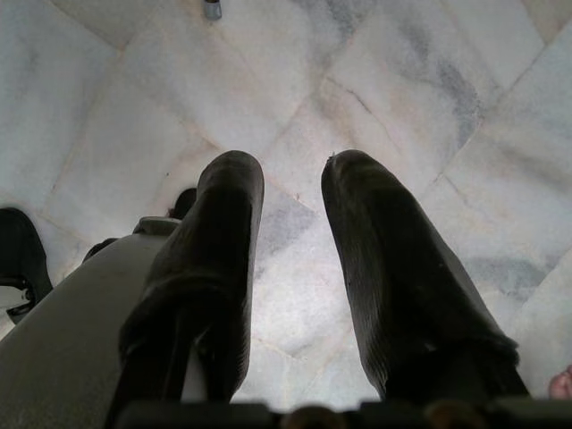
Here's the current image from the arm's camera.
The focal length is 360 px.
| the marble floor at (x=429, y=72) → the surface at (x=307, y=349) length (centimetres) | 56.7 |
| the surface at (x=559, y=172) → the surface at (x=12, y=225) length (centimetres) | 100.5 |
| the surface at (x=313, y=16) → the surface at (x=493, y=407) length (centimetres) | 67.1 |
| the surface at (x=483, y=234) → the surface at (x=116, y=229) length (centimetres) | 69.4 |
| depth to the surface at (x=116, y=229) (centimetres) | 62.1 |
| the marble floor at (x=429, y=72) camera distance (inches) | 26.1 |
